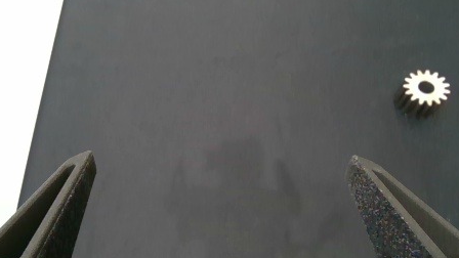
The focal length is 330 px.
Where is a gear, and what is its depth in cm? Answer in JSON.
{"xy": [420, 96], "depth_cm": 33.1}
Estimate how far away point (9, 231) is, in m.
0.084
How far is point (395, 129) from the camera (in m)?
0.348
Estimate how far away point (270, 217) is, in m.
0.334
